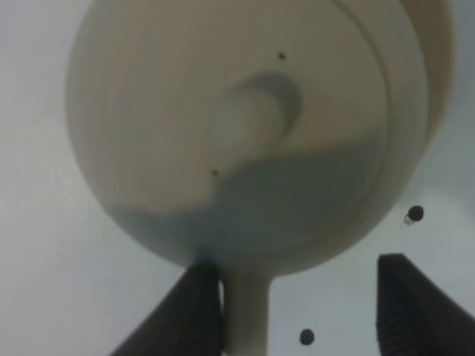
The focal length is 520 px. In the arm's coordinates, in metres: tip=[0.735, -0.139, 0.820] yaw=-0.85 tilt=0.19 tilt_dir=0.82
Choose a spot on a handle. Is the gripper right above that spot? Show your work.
Handle: at (247, 315)
Where the gripper would land: (281, 200)
Error right in the picture: about -0.010 m
Error up in the picture: about -0.006 m
Picture right, in the arm's axes = (cos(yaw), sin(yaw)) = (cos(-0.85), sin(-0.85)) = (0.660, -0.751)
Picture up, in the arm's axes = (-sin(yaw), cos(yaw)) = (0.751, 0.660)
Move = error right * picture right + error up * picture up = -0.010 * (0.660, -0.751) + (-0.006) * (0.751, 0.660) = (-0.011, 0.004) m
Target = tip + move = (0.735, -0.139) + (-0.011, 0.004) = (0.724, -0.135) m
Length of the move = sqrt((-0.011)^2 + 0.004^2) = 0.012 m
Lined up (within 0.02 m)? 0.012 < 0.02, so yes
